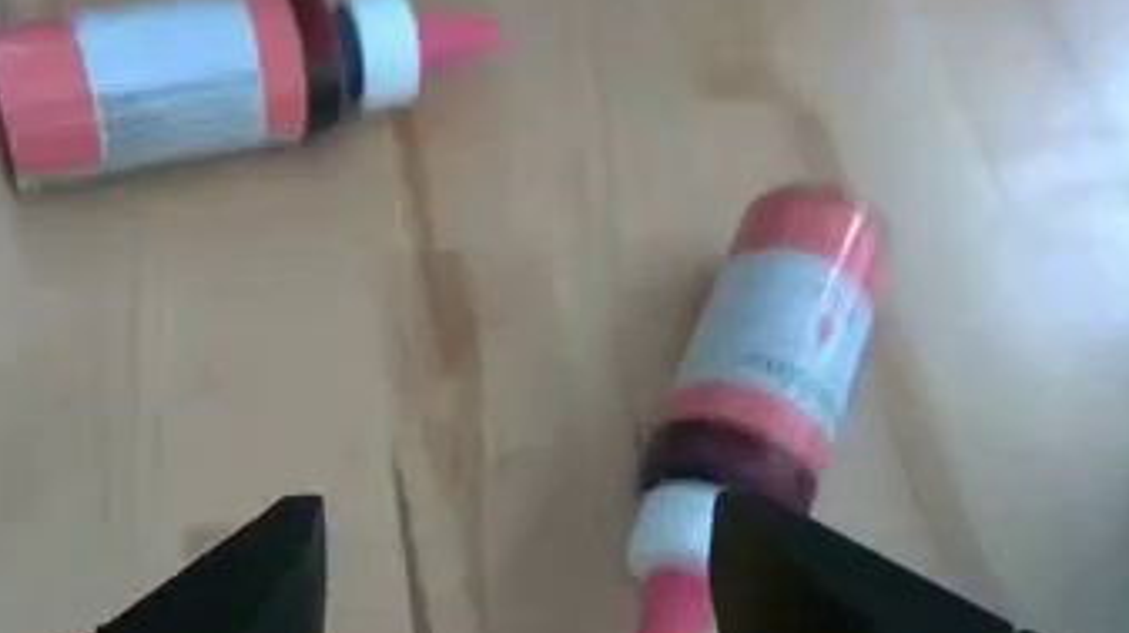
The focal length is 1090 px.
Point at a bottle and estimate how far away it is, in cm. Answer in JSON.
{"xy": [755, 410], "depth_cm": 21.6}
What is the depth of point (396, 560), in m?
0.22
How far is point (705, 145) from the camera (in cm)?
28.6
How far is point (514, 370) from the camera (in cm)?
24.6
